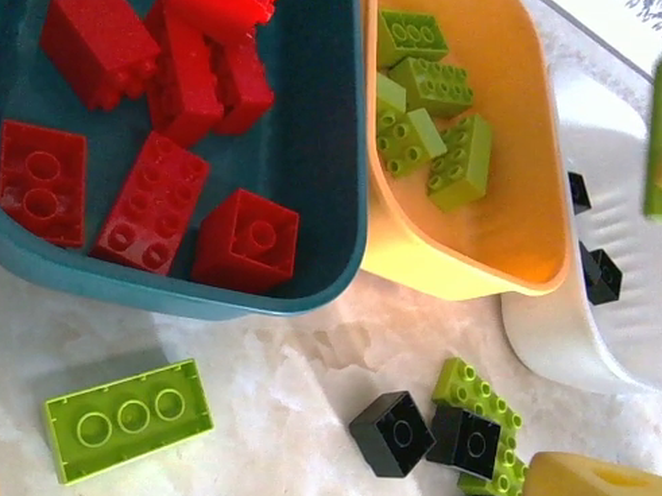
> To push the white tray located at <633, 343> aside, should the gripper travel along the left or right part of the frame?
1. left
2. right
2
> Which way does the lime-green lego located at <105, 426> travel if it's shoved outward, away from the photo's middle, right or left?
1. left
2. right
1
